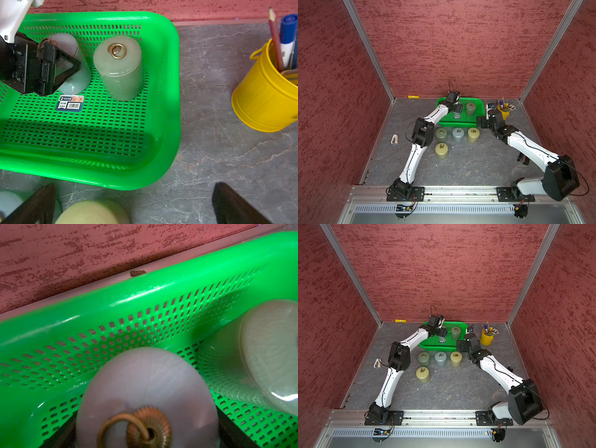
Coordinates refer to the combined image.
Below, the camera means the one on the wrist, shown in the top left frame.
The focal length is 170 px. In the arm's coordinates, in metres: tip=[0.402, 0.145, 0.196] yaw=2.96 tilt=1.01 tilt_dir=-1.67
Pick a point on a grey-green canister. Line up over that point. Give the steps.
Grey-green canister: at (119, 69)
Going straight down, the gripper lands at: (147, 202)
Offset right in the image: about -0.032 m
Offset up in the image: about 0.161 m
Image right, in the arm's axes = (cos(yaw), sin(yaw)) = (cos(2.96), sin(2.96)) = (-0.984, 0.181)
Image up, in the arm's axes = (-sin(yaw), cos(yaw)) = (-0.181, -0.984)
Move = offset right * image right + offset up * image up = -0.032 * (-0.984, 0.181) + 0.161 * (-0.181, -0.984) = (0.002, -0.164) m
Target = tip + move = (0.402, 0.145) + (0.002, -0.164) = (0.404, -0.019) m
Length of the move = sqrt(0.002^2 + (-0.164)^2) = 0.164 m
Lined up to begin with (within 0.02 m)? 0.164 >= 0.02, so no
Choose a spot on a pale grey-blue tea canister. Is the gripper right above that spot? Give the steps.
Pale grey-blue tea canister: at (76, 80)
Going straight down, the gripper lands at: (147, 202)
Offset right in the image: about -0.122 m
Offset up in the image: about 0.182 m
Image right, in the arm's axes = (cos(yaw), sin(yaw)) = (cos(2.96), sin(2.96)) = (-0.984, 0.181)
Image up, in the arm's axes = (-sin(yaw), cos(yaw)) = (-0.181, -0.984)
Move = offset right * image right + offset up * image up = -0.122 * (-0.984, 0.181) + 0.182 * (-0.181, -0.984) = (0.087, -0.201) m
Target = tip + move = (0.402, 0.145) + (0.087, -0.201) = (0.489, -0.056) m
Length of the move = sqrt(0.087^2 + (-0.201)^2) = 0.219 m
Lined up (within 0.02 m)? 0.219 >= 0.02, so no
